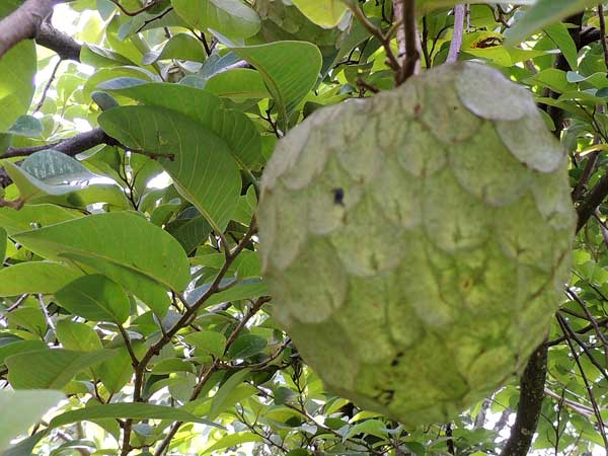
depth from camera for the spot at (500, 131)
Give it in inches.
Looks like 20.9 inches.
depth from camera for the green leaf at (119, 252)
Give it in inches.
Looks like 26.7 inches.
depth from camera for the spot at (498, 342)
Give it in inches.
Looks like 20.5 inches.
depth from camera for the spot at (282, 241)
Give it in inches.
Looks like 21.1 inches.
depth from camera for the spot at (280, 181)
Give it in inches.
Looks like 21.6 inches.
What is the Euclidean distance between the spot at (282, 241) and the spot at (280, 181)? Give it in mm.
Looks like 34 millimeters.
